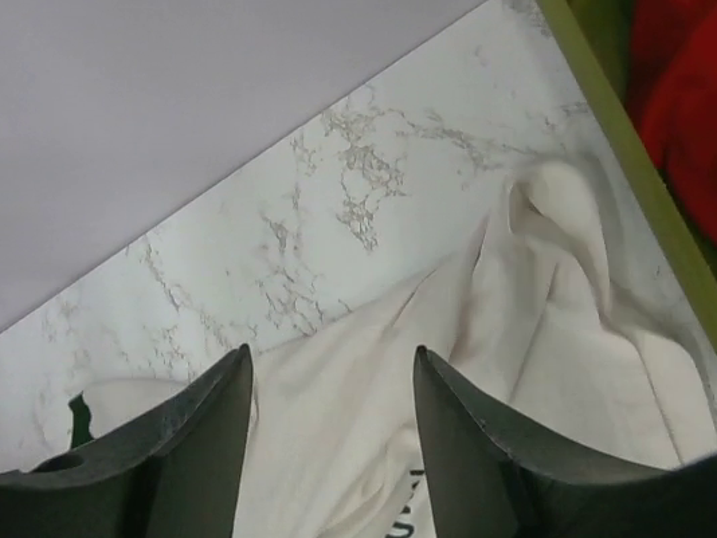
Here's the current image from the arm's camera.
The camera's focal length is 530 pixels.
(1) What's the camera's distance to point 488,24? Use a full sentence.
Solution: The image puts point 488,24 at a depth of 39.7 centimetres.
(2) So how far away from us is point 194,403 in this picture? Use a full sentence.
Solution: The estimated depth of point 194,403 from the camera is 10.1 centimetres.
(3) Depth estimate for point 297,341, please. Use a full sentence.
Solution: The z-distance from the camera to point 297,341 is 44.7 centimetres.
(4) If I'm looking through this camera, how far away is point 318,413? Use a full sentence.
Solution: From where the picture was taken, point 318,413 is about 42.6 centimetres away.
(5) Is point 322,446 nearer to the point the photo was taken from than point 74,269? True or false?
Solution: true
